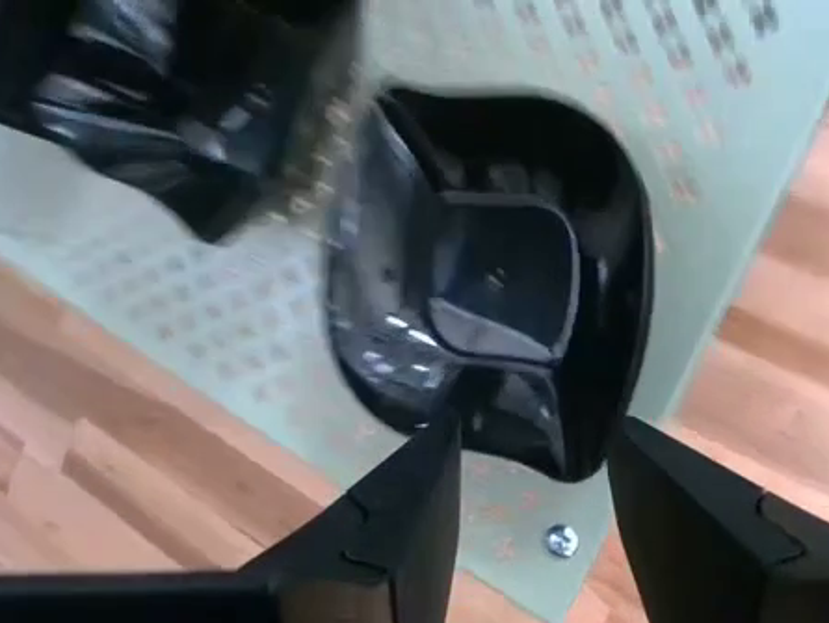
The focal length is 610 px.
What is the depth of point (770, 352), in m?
0.273
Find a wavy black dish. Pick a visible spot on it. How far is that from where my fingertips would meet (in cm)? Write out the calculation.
Where the fingertips would meet: pixel (545, 438), depth ~ 10.9 cm
Wavy black dish: pixel (493, 231), depth ~ 15.3 cm
Forward = object depth - fingertip depth = 15.3 - 10.9 = 4.4 cm
Right of the fingertips ~ -0.9 cm
Down from the fingertips ~ -4.5 cm
Total distance = sqrt(forward**2 + right**2 + down**2) = sqrt(4.4**2 + (-0.9)**2 + (-4.5)**2) = 6.4 cm
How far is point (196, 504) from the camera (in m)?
0.375
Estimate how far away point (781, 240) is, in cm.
27.4
